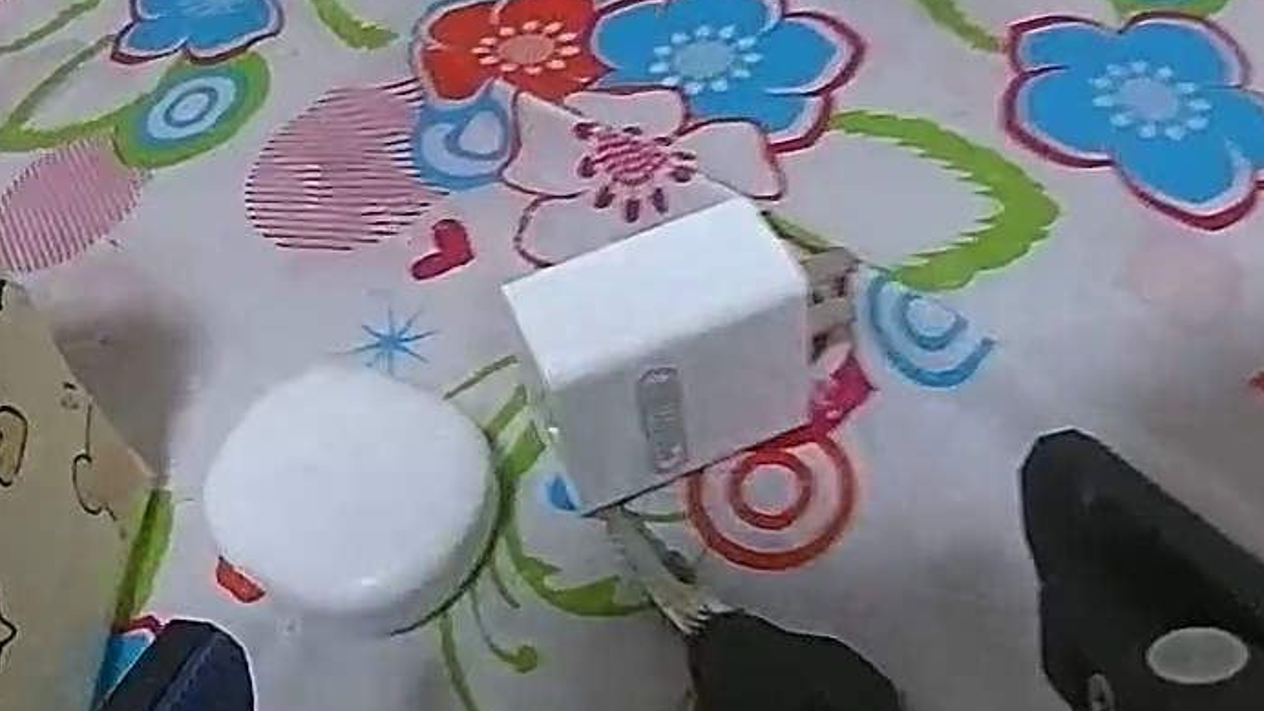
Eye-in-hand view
With only leftward moves allowed in the camera's view, which of the white round jar or the white plug adapter should be moved to close the gap between them? Answer in JSON.

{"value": "the white plug adapter"}

Would a person facing the camera need to reach to their left to get the white round jar? Answer in JSON.

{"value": "no"}

